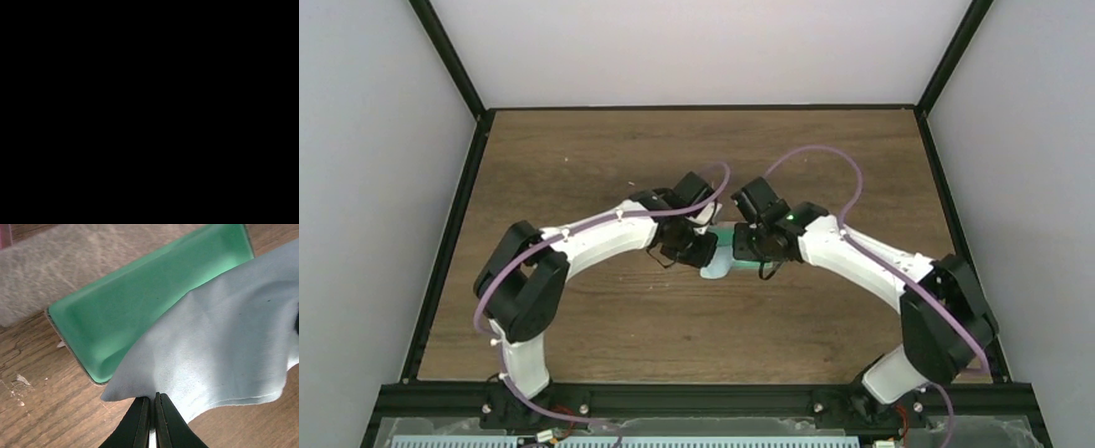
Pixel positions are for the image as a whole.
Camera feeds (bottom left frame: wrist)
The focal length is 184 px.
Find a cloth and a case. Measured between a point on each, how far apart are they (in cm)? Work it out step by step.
Cloth: pixel (219, 341), depth ≈ 9.3 cm
Case: pixel (140, 308), depth ≈ 14.2 cm
Gap in the image plane ≈ 5.0 cm
Depth gap = 14.2 - 9.3 = 4.9 cm
Straight-line distance = √(gap in the image plane² + depth gap²) = √(5.0² + 4.9²) = 7.0 cm
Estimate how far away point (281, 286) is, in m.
0.08
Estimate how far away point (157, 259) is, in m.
0.14
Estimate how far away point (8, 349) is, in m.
0.12
